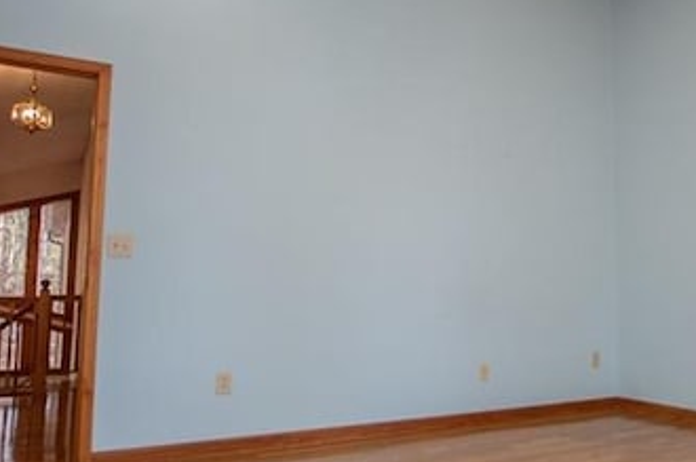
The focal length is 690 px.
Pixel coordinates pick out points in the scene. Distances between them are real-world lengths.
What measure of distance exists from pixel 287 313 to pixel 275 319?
0.08 m

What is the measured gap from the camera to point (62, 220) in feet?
33.4

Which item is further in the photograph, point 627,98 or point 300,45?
point 627,98

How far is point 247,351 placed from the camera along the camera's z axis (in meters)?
3.84

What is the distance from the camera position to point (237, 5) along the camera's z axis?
4.00m

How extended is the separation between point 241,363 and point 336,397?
0.57m

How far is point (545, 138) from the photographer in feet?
15.6

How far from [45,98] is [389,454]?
4390 mm

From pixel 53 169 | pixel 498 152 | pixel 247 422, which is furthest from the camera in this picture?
pixel 53 169

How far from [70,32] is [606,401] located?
4.01m

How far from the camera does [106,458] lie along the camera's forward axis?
3556 millimetres

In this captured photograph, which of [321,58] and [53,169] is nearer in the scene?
[321,58]

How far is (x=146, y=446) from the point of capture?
363cm

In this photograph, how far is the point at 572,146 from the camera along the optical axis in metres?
4.86

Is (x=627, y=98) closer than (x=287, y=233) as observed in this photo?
No

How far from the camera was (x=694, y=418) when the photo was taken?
418 cm

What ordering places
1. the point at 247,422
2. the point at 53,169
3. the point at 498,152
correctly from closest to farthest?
the point at 247,422 < the point at 498,152 < the point at 53,169

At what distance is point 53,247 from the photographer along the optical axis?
10143 millimetres

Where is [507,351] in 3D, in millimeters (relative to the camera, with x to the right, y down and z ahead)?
(1061, 799, 4484)

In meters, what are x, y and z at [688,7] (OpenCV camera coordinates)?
(2.34, -1.55, 4.45)

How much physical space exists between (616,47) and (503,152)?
4.60ft

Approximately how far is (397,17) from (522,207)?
1491mm

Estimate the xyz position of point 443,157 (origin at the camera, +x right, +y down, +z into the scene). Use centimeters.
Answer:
(63, -48, 441)
